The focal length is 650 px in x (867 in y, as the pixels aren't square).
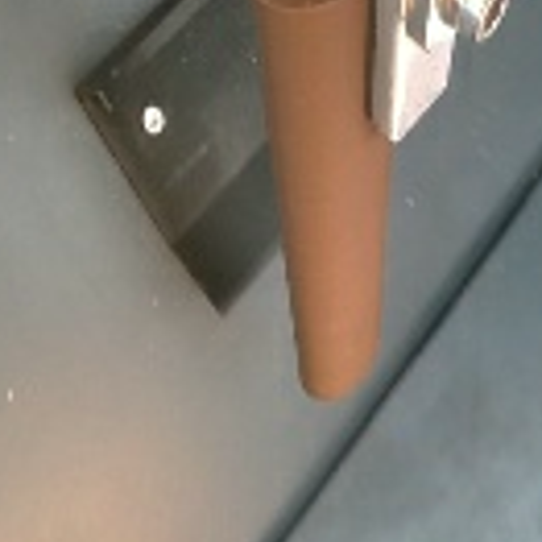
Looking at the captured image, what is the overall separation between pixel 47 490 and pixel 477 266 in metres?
0.285

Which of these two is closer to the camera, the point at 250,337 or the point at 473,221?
the point at 250,337

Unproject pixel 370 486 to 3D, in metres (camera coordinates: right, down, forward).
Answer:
(0.060, 0.096, 0.397)

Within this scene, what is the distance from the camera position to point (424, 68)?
0.417 ft

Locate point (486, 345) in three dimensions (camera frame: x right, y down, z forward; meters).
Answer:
(0.139, 0.036, 0.412)

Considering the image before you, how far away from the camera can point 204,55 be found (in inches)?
13.07

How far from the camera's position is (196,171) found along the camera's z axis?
34.0 centimetres

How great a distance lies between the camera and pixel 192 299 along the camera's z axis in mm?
357

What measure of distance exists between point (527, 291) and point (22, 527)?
31.3 centimetres

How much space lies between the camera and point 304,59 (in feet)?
0.409

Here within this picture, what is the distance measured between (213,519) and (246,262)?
0.400 ft

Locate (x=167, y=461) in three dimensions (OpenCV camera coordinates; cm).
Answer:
(-5.5, 7.6, 36.5)

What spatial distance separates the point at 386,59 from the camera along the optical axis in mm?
121

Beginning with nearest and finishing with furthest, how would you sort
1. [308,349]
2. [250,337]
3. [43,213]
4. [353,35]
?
[353,35] < [308,349] < [43,213] < [250,337]

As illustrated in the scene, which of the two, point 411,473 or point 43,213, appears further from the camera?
point 411,473

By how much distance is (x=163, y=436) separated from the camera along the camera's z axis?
1.189 feet

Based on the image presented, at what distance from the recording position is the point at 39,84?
0.310 m

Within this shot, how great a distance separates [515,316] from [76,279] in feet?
0.886

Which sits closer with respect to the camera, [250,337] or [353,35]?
[353,35]

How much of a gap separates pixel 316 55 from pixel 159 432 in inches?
10.43

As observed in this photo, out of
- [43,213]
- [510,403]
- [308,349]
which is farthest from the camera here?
[510,403]

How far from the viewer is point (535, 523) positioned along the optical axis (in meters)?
0.381

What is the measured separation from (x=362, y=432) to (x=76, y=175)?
209 mm
